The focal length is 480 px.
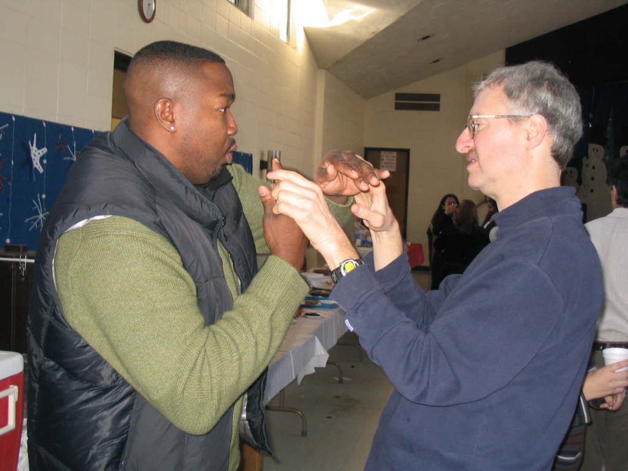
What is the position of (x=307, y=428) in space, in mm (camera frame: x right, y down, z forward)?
(-47, 1397, 3492)

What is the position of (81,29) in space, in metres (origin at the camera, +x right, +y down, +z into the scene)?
(-1.47, -1.31, 3.07)

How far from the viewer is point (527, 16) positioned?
8.24 m

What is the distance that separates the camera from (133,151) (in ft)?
3.42

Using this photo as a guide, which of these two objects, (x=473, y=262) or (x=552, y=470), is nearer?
(x=473, y=262)

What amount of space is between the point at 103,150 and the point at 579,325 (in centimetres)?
103

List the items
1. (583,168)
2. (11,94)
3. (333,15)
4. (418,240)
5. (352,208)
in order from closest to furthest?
(352,208)
(11,94)
(333,15)
(583,168)
(418,240)

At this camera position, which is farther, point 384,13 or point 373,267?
point 384,13

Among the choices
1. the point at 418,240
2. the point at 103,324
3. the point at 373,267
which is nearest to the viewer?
the point at 103,324

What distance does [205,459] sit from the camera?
102cm

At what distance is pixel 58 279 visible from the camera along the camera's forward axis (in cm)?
92

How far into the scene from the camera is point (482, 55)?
403 inches

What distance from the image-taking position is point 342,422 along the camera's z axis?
3.60 metres

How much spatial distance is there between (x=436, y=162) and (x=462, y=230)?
6.10 meters

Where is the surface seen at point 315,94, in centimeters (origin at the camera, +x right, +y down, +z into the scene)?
(2, -227, 777)

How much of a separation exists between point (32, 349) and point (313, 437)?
271cm

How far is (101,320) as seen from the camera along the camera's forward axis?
86 centimetres

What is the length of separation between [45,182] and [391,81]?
841 cm

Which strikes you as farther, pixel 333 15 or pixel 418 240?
pixel 418 240

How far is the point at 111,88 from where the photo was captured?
11.1ft

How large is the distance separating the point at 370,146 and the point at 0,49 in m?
9.07

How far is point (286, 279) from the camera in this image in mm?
1017

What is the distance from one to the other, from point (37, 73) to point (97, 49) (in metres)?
0.53
